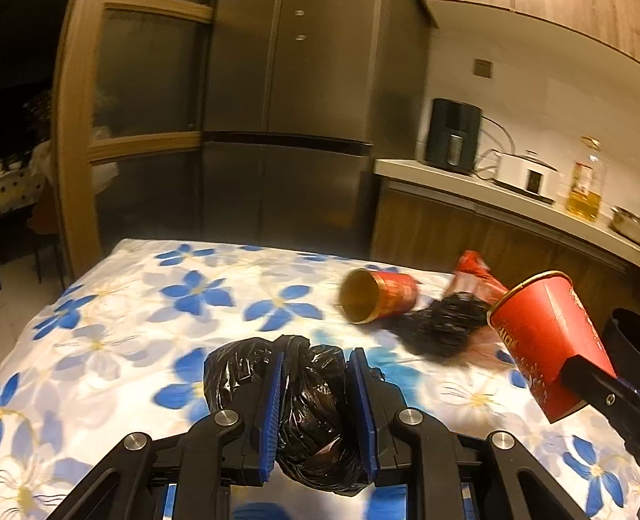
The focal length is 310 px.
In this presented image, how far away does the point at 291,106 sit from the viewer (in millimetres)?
909

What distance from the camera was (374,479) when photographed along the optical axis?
6.0cm

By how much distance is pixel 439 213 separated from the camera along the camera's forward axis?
92.1cm

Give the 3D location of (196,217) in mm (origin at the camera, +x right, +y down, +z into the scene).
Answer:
(-556, -200, 1308)

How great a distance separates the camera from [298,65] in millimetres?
847

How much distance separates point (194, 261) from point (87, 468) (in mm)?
363

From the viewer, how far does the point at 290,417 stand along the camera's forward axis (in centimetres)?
9.8

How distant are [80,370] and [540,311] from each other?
1.225 feet

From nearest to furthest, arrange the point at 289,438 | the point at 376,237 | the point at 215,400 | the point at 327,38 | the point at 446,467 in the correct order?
the point at 446,467 < the point at 289,438 < the point at 215,400 < the point at 327,38 < the point at 376,237

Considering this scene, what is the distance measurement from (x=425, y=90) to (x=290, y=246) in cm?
101.6

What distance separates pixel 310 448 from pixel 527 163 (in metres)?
1.195

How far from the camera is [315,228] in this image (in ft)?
3.311

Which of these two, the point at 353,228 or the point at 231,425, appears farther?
the point at 353,228

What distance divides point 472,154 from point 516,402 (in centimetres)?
110.9

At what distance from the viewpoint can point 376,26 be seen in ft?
2.284

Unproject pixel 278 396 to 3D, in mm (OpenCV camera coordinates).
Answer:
(-14, 44, 92)

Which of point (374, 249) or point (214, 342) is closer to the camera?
point (214, 342)

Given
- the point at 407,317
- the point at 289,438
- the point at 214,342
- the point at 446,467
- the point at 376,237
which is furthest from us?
the point at 376,237

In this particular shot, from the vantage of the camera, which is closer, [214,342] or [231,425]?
[231,425]

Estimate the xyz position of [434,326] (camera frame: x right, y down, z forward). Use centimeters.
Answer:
(11.8, 6.7, 29.6)

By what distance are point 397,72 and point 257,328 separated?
1000 millimetres

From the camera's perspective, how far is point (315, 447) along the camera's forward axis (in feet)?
0.305

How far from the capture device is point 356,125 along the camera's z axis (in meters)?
0.833
